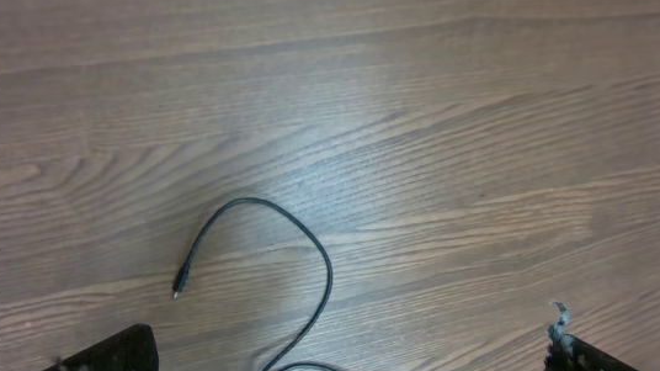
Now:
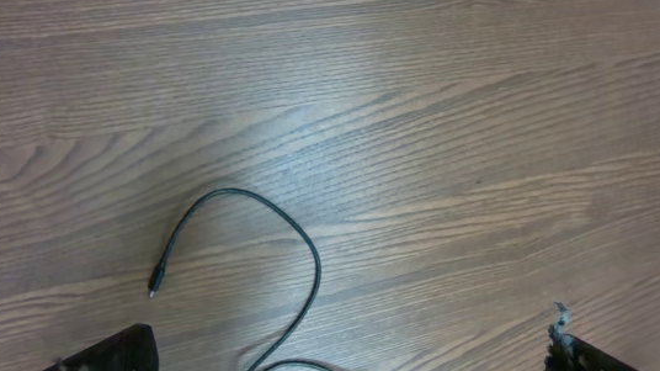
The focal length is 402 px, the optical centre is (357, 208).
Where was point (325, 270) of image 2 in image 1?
[337, 276]
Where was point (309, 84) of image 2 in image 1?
[323, 104]
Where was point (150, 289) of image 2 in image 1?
[174, 290]
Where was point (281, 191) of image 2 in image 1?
[296, 202]
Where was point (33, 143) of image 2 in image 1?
[77, 156]
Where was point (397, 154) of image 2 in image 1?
[404, 168]
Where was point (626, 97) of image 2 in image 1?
[623, 116]
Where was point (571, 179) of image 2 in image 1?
[573, 193]
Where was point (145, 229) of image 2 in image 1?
[172, 235]
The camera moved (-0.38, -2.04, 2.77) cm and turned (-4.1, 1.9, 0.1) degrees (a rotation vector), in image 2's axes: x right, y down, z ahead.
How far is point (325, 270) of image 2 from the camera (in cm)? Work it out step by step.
In image 1: (337, 276)
Lens distortion: small
With the camera's turn undone = (337, 276) rotated by (4.1, -1.9, -0.1) degrees = (324, 247)
Disparity in y = 247 − 270 = -23 px
Pixels from centre = 247 − 208 = 39 px
Depth = (focal length × move down − pixels from centre × move ahead) / disparity = (402 × (-2.04) − 39 × 2.77) / (-23) = (-820.08 − 108.03) / (-23) = -928.11 / (-23) = 40.4 cm
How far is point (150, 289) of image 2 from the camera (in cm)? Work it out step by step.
In image 1: (174, 290)
Lens distortion: small
With the camera's turn undone = (174, 290) rotated by (4.1, -1.9, -0.1) degrees = (160, 262)
Disparity in y = 262 − 289 = -27 px
Pixels from centre = 262 − 208 = 54 px
Depth = (focal length × move down − pixels from centre × move ahead) / disparity = (402 × (-2.04) − 54 × 2.77) / (-27) = (-820.08 − 149.58) / (-27) = -969.66 / (-27) = 35.9 cm
